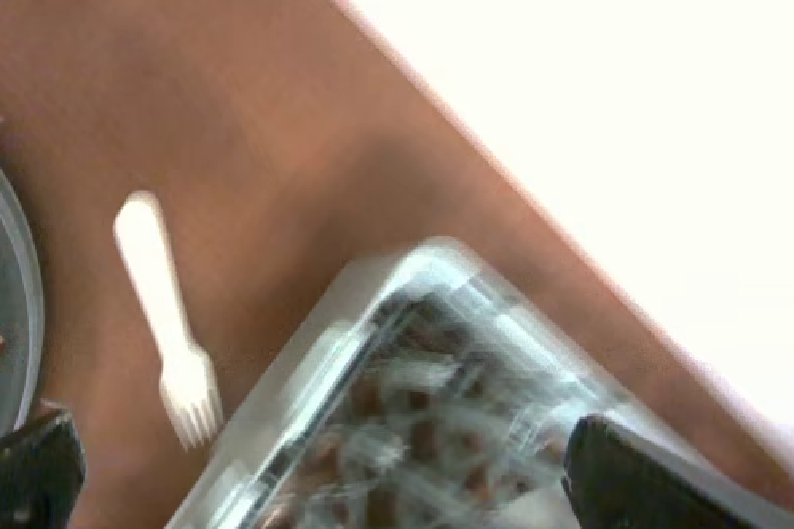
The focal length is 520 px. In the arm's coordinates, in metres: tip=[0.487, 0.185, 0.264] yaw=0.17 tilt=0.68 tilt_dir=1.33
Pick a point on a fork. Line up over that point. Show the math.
Fork: at (190, 395)
Spot straight below the gripper: (202, 371)
Offset right in the picture ≈ -0.007 m
Offset up in the picture ≈ -0.016 m
Picture right, in the arm's axes = (cos(yaw), sin(yaw)) = (cos(0.17), sin(0.17)) = (0.986, 0.169)
Picture up, in the arm's axes = (-sin(yaw), cos(yaw)) = (-0.169, 0.986)
Move = offset right × picture right + offset up × picture up = -0.007 × (0.986, 0.169) + (-0.016) × (-0.169, 0.986) = (-0.004, -0.017) m
Target = tip + move = (0.487, 0.185) + (-0.004, -0.017) = (0.483, 0.168) m
Distance to move = √((-0.004)² + (-0.017)²) = 0.017 m
Already lined up (within 0.02 m)? 0.017 < 0.02, so yes
